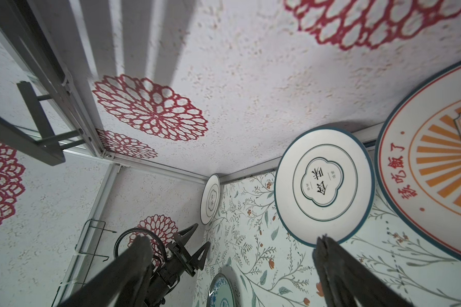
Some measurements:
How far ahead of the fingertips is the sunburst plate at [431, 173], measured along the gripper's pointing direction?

8.4 centimeters.

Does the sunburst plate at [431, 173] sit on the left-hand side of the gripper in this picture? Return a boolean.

False

